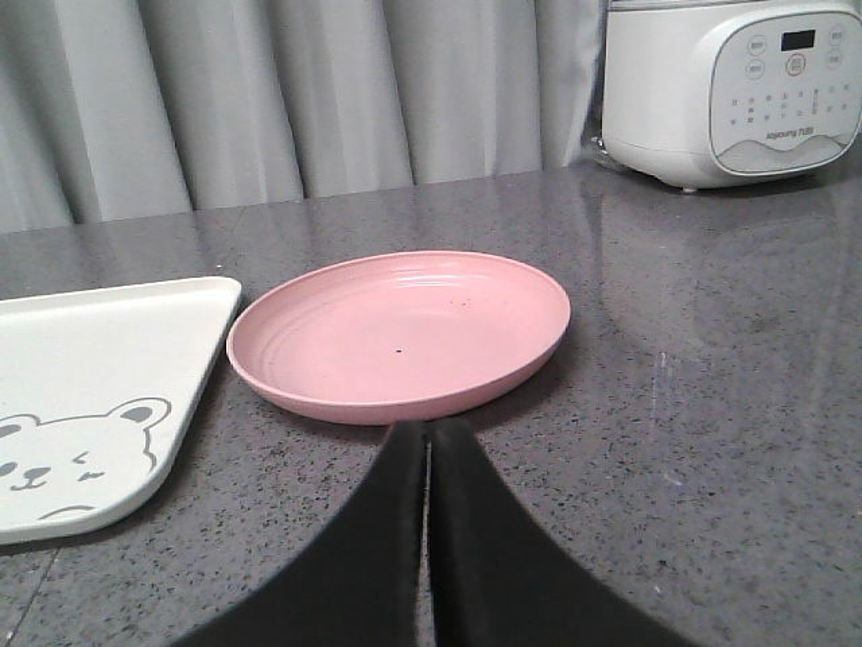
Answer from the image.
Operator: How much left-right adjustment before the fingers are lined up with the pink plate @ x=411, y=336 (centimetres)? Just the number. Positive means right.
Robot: -0.9
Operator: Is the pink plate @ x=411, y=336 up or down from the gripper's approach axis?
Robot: down
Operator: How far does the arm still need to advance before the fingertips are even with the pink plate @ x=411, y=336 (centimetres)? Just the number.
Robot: 27.6
